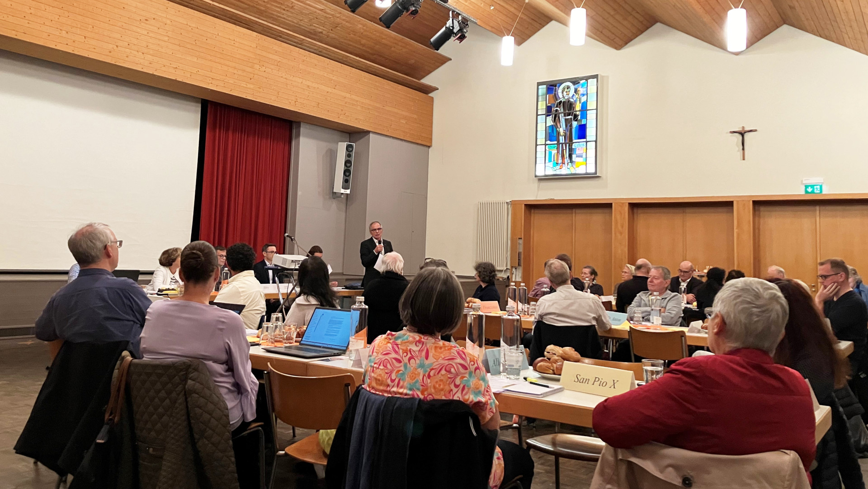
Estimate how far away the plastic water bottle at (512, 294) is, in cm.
606.2
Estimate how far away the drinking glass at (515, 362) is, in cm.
277.7
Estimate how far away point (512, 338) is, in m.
2.877
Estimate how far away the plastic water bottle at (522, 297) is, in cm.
635.2
